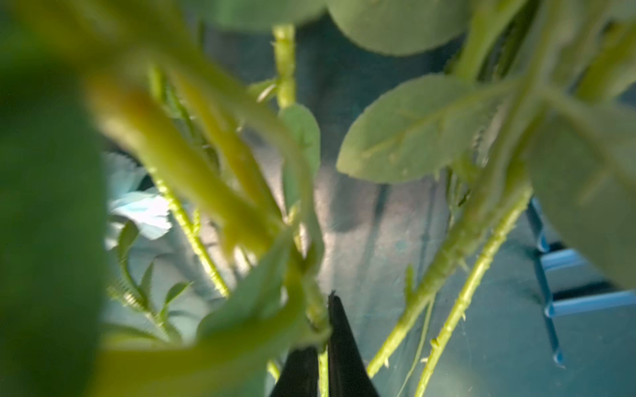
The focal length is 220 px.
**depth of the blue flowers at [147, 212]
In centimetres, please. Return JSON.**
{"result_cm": 10.9}

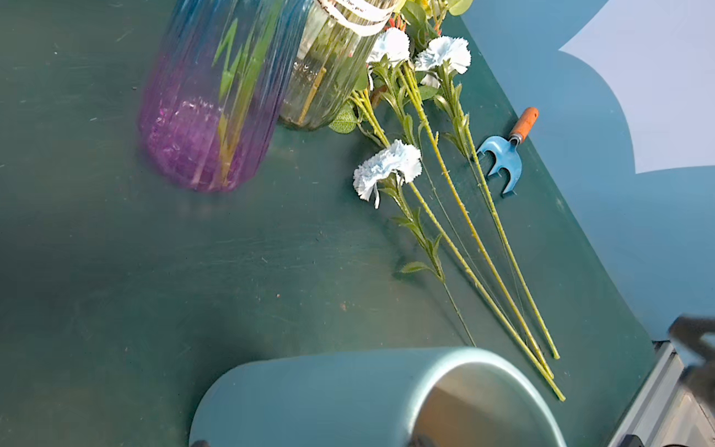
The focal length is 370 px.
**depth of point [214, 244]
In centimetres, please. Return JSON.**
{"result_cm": 29.4}

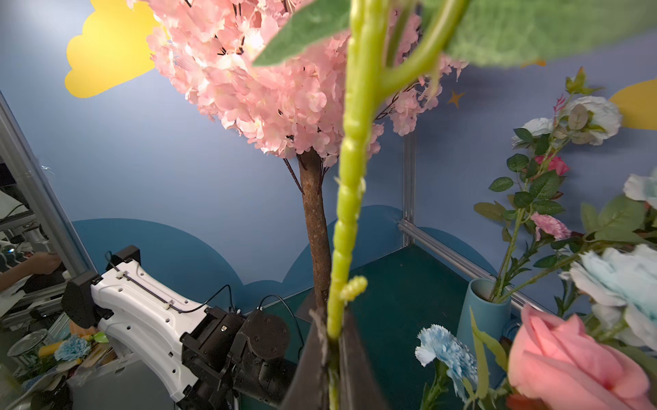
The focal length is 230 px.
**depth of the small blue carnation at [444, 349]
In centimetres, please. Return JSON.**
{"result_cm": 25.7}

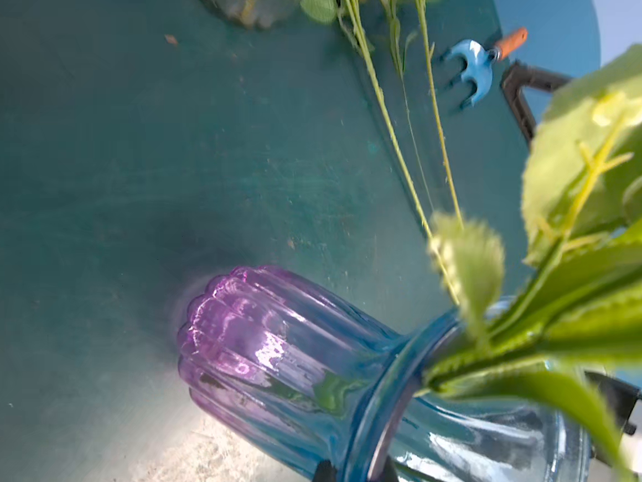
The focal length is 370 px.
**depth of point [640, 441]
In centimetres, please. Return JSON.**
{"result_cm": 34.8}

